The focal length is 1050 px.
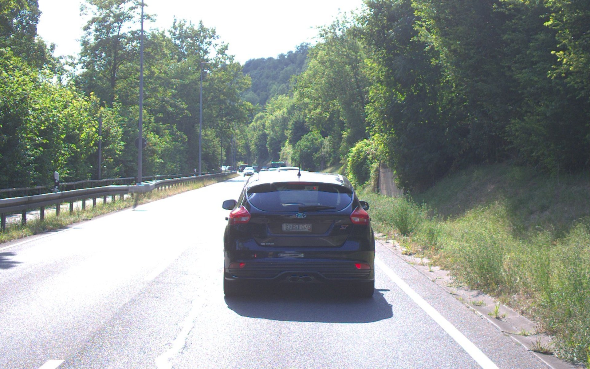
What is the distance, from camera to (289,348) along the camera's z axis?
8.80 m

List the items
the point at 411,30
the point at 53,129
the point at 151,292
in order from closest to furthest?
the point at 151,292 < the point at 411,30 < the point at 53,129

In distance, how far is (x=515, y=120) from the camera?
26.7 meters

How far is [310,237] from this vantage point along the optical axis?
1159 centimetres

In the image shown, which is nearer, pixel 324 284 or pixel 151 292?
pixel 324 284

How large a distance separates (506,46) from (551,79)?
3395 mm

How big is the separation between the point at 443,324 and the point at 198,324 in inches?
95.0

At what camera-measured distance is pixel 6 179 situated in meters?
34.7

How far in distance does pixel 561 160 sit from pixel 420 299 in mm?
12649

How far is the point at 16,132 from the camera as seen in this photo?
37018mm

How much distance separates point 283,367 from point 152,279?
644cm

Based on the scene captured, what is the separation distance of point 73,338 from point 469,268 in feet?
20.3

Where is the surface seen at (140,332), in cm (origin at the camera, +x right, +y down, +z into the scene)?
(-142, 140, 977)

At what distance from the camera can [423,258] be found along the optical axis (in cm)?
1796

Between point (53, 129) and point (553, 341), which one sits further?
point (53, 129)

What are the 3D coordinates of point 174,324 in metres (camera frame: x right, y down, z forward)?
(-1.14, 1.37, 10.12)

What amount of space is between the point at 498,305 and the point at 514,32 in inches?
525

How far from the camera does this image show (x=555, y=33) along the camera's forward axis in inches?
812

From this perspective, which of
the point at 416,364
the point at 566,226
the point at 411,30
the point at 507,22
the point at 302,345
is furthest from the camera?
the point at 411,30

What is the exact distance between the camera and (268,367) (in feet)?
26.4

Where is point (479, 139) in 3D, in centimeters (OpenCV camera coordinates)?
(563, -124, 3177)

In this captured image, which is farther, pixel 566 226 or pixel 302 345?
pixel 566 226

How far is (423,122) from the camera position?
3402 cm
